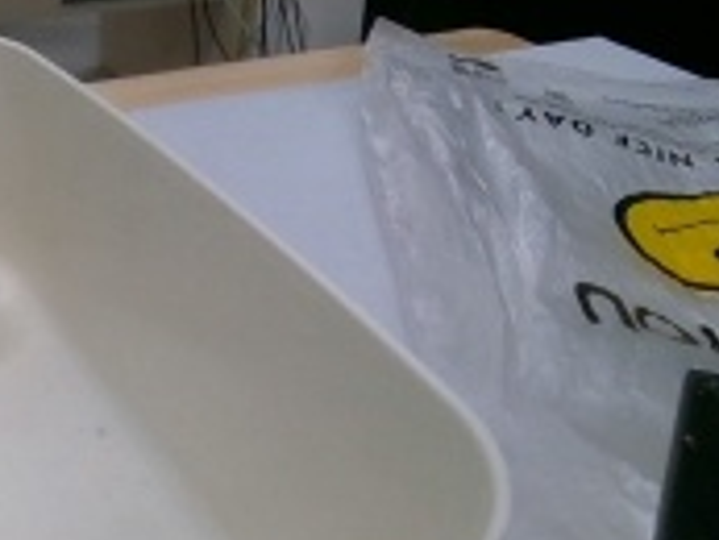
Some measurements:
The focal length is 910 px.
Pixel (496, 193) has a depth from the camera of 464mm.
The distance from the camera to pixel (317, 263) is 400mm.
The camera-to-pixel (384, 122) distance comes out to 521mm.
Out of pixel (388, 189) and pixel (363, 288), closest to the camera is pixel (363, 288).
